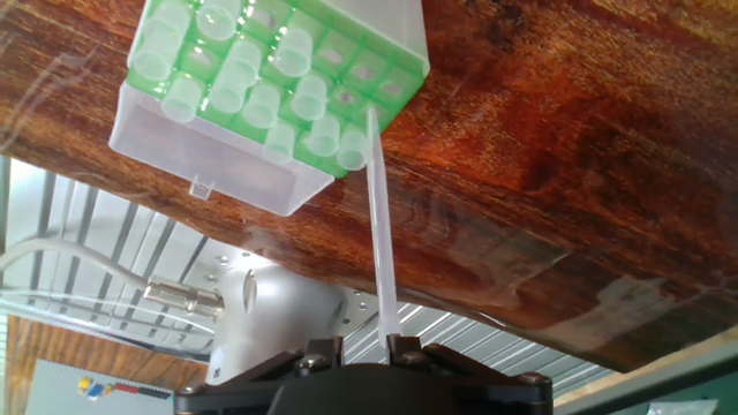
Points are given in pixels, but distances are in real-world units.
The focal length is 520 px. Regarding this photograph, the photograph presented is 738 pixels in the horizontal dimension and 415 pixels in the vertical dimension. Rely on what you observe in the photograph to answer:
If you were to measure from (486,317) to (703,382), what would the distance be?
692mm

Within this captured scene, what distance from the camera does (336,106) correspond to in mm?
260

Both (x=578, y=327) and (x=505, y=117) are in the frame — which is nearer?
(x=505, y=117)

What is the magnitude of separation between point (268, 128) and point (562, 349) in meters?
0.62

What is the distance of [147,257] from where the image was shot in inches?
24.03

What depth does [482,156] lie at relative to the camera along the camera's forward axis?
46.8 cm

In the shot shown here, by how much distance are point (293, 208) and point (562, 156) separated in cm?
24.6

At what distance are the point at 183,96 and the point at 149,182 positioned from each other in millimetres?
293

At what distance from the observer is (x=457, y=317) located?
69.7 centimetres

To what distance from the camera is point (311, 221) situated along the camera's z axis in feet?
1.80

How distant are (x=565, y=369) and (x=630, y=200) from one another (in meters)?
0.40

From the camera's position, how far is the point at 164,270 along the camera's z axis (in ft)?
2.06

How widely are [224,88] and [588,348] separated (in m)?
0.67

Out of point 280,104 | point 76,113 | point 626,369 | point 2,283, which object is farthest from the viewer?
point 626,369

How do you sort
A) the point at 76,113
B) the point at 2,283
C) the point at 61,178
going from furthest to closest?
the point at 2,283 → the point at 61,178 → the point at 76,113

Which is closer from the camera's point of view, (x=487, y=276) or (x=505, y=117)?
(x=505, y=117)

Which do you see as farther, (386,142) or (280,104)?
(386,142)

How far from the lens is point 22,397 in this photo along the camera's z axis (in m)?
1.22

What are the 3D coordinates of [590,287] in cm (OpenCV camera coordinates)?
(25.9, 10.1, 62.0)

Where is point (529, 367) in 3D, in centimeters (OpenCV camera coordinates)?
(24.0, 25.1, 79.9)

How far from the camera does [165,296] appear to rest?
0.58m

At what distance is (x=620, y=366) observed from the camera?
773 millimetres

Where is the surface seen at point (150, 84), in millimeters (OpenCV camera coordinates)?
(-106, -56, 249)
